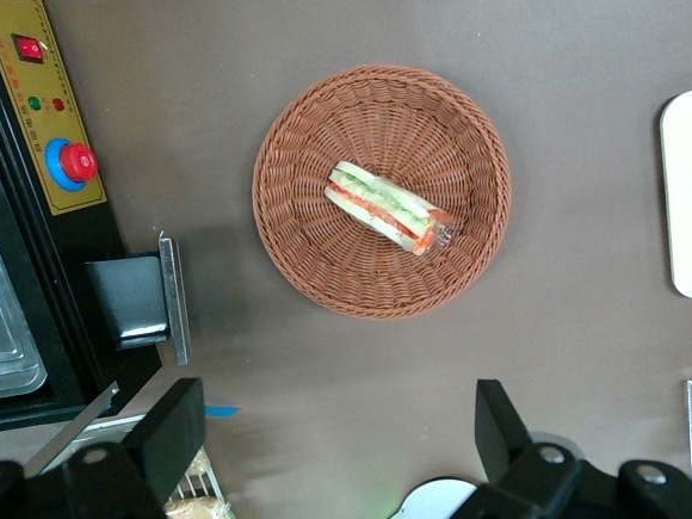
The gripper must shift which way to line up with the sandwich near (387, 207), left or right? Right, no doubt.
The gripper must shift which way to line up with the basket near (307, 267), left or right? Left, no doubt.
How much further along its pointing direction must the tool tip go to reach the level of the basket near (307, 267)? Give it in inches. About 15.8 inches along the axis.
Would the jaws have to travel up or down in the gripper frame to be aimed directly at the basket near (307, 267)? Move down.
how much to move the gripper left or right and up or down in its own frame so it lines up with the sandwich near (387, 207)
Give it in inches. Go 0.9 inches right and 1.2 inches up.
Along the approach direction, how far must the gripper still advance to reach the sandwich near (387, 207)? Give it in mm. 332 millimetres ahead.
